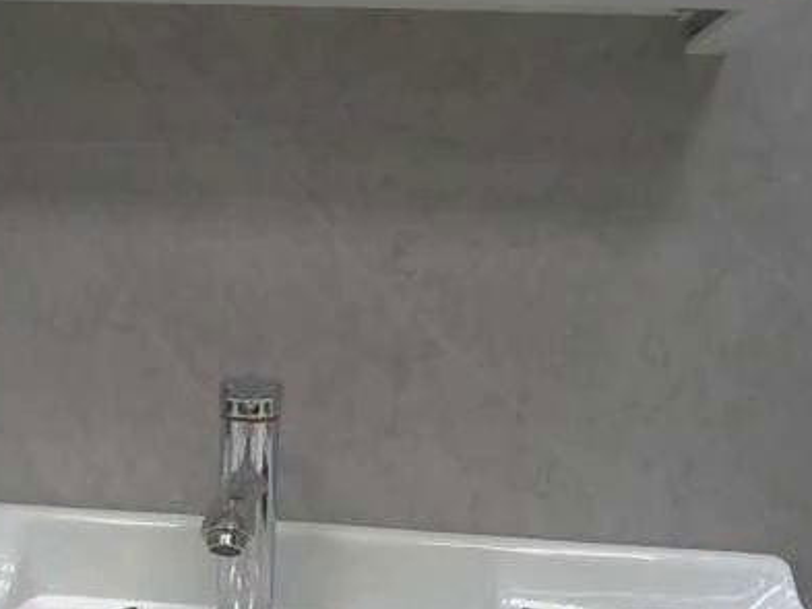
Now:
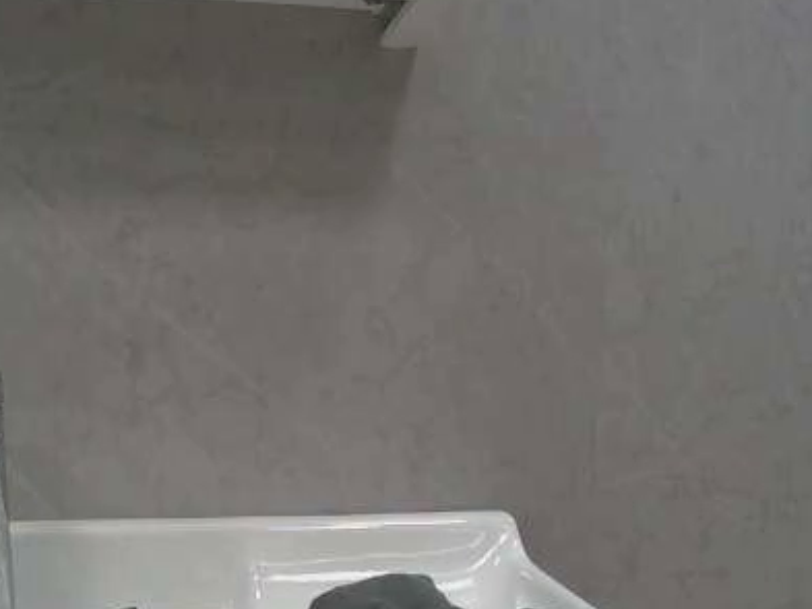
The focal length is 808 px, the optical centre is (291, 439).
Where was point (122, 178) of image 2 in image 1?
[402, 194]
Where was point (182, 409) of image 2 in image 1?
[442, 425]
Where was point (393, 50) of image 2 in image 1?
[699, 57]
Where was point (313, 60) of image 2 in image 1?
[608, 73]
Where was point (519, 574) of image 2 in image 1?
out of view
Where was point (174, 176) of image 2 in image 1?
[453, 192]
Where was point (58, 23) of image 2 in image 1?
[352, 42]
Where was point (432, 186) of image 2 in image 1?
[728, 205]
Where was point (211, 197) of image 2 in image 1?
[489, 214]
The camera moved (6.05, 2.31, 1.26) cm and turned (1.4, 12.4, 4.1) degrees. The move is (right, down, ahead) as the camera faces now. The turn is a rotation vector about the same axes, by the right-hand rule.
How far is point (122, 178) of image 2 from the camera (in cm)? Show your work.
Same point in image 1: (402, 194)
Lens distortion: small
Without the rotation = (402, 194) rotated by (-1.4, -12.4, -4.1) degrees = (209, 215)
Parallax in x = 209 - 122 = 87 px
Pixels from centre = 209 - 291 = -82 px
Depth = (focal length * move right - pixels from centre * move ahead) / parallax = (808 * 6.05 - (-82) * 1.26) / 87 = (4888.4 - (-103.32)) / 87 = 4991.72 / 87 = 57.4 cm
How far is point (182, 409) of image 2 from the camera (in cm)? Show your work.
Same point in image 1: (442, 425)
Lens distortion: small
Without the rotation = (442, 425) rotated by (-1.4, -12.4, -4.1) degrees = (265, 441)
Parallax in x = 265 - 182 = 83 px
Pixels from centre = 265 - 291 = -26 px
Depth = (focal length * move right - pixels from centre * move ahead) / parallax = (808 * 6.05 - (-26) * 1.26) / 83 = (4888.4 - (-32.76)) / 83 = 4921.16 / 83 = 59.3 cm
